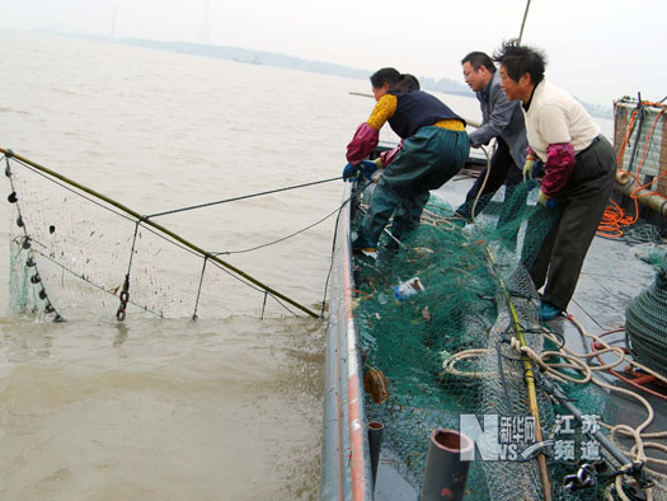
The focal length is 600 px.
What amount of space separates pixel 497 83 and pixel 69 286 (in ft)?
15.0

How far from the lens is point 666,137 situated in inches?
301

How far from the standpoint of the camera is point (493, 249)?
463cm

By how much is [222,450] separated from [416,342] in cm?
161

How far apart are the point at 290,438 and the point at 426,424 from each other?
170cm

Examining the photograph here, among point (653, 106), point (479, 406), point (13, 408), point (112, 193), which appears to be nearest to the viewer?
point (479, 406)

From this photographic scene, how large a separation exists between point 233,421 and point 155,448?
63cm

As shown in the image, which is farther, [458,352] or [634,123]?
[634,123]

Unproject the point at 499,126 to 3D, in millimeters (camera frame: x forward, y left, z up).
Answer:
(5330, -1499, 1116)

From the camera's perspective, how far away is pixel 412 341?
11.1 ft

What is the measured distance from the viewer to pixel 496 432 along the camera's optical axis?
245cm

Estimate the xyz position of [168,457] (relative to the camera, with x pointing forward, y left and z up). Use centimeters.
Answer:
(391, 107, -134)

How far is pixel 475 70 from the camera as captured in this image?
538cm

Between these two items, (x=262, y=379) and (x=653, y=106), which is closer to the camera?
(x=262, y=379)

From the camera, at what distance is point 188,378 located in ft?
16.2

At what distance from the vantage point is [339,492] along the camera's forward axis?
222 centimetres

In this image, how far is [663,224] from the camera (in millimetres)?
7372

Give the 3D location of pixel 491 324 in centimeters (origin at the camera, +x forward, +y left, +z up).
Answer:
(363, -97, -46)

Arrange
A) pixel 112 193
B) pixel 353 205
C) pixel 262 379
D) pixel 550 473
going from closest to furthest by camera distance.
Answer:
pixel 550 473 < pixel 262 379 < pixel 353 205 < pixel 112 193

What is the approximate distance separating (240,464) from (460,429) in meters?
1.83

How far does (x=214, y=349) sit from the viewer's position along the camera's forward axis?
213 inches

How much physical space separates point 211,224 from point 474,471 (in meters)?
7.62

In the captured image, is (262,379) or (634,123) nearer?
(262,379)
